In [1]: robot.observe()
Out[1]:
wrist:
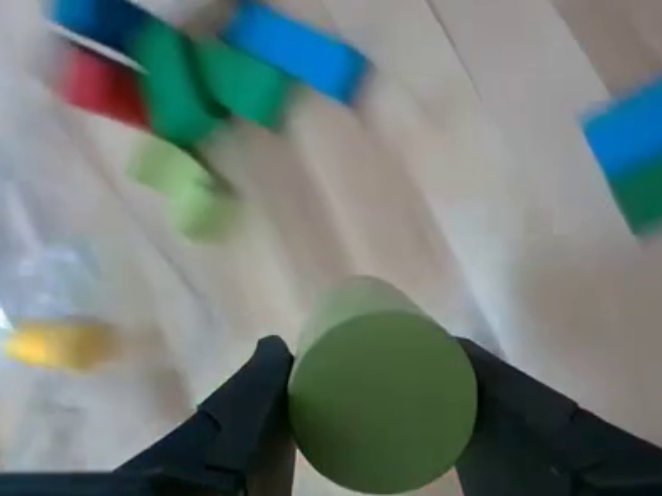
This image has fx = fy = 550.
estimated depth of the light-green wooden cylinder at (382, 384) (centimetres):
8
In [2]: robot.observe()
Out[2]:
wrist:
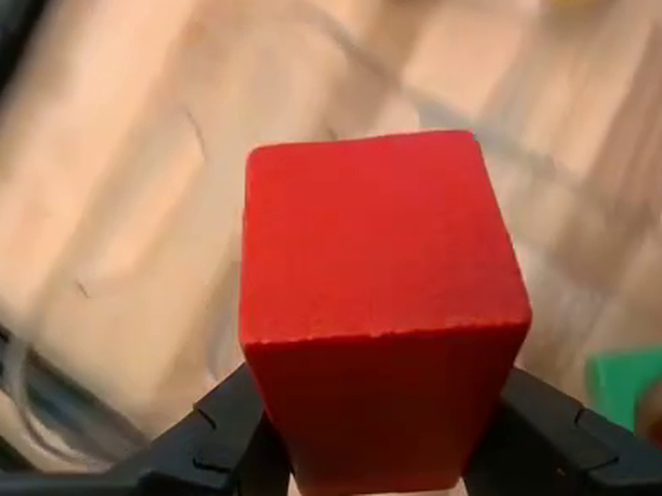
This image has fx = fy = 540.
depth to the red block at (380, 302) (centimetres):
6
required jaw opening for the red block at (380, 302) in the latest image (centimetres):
3
